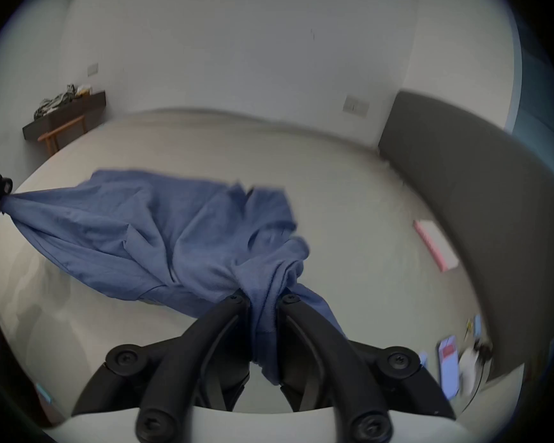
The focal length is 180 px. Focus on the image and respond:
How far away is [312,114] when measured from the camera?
1.040 m

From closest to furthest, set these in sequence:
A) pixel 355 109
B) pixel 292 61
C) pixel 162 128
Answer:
pixel 162 128 < pixel 292 61 < pixel 355 109

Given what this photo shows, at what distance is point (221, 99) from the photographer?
971 millimetres

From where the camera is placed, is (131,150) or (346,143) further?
(346,143)

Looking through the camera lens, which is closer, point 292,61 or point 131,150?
point 131,150

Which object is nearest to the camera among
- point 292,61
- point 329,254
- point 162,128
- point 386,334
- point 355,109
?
point 386,334

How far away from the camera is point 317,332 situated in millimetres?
65

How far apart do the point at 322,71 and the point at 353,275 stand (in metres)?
1.144

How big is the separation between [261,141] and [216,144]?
206mm

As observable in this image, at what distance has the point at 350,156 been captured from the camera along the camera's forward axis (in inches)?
34.52

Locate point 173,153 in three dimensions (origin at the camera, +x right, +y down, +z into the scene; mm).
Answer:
(-376, -247, 558)

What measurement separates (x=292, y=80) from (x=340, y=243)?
3.398 feet

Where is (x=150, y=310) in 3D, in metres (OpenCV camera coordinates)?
(-0.196, 0.144, 0.217)

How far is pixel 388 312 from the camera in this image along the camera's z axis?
0.295 metres

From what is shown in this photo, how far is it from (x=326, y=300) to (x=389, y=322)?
0.480ft

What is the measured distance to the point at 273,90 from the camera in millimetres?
939

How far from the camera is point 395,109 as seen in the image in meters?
0.873

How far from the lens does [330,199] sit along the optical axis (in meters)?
0.531

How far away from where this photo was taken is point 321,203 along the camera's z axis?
19.94 inches

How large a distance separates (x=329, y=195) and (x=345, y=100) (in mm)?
864

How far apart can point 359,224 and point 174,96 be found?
1.356m

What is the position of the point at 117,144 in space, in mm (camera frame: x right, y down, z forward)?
(-726, -347, 556)

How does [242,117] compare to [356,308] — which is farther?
[242,117]
